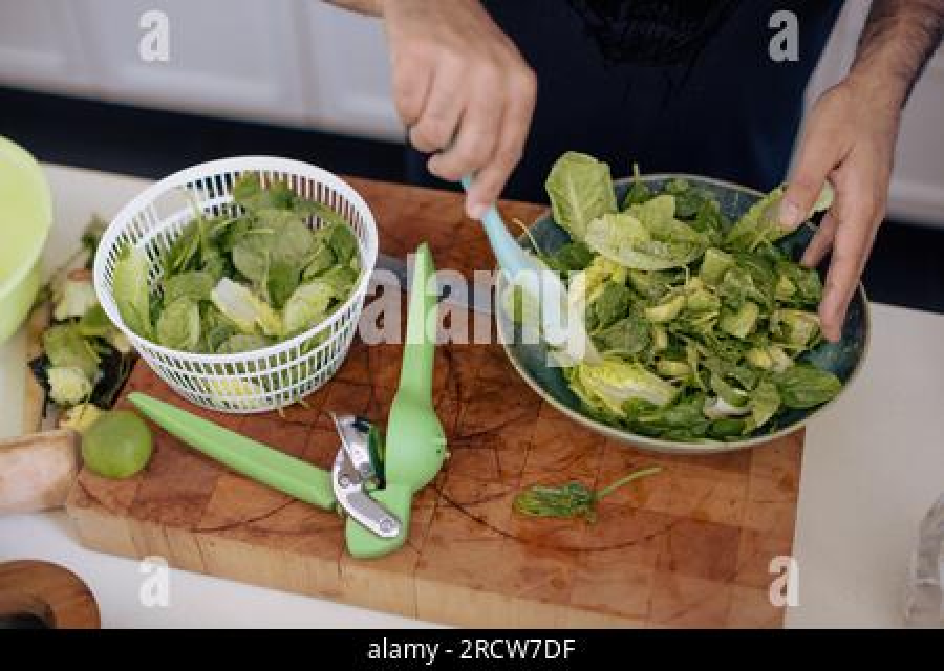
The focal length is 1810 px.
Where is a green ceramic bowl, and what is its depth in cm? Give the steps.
Position in the image: (571, 405)
Edge pixels: (504, 342), (865, 321)
Apparent size = √((865 - 504)² + (342 - 321)²) = 362 px
Actual size ≈ 26.9 cm
Depth = focal length × actual size / apparent size = 1810 × 26.9 / 362 = 134.5 cm
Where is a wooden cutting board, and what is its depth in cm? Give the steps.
Position in the image: (470, 502)
Edge pixels: (80, 477), (791, 527)
Apparent size = √((791 - 80)² + (527 - 477)²) = 713 px
Actual size ≈ 51.1 cm
Depth = focal length × actual size / apparent size = 1810 × 51.1 / 713 = 129.7 cm
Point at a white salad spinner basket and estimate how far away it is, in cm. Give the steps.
Position in the image: (254, 365)
Edge pixels: (175, 175), (301, 397)
Apparent size = √((301 - 175)² + (397 - 175)²) = 255 px
Actual size ≈ 19.1 cm
Depth = focal length × actual size / apparent size = 1810 × 19.1 / 255 = 135.6 cm
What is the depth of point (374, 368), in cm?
140.1
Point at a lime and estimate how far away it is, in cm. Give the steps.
Position in the image: (116, 445)
Edge pixels: (84, 460), (149, 430)
Apparent size = √((149 - 84)² + (460 - 430)²) = 72 px
Actual size ≈ 5.2 cm
Depth = focal length × actual size / apparent size = 1810 × 5.2 / 72 = 130.7 cm
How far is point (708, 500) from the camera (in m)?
1.30
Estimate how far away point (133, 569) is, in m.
1.33
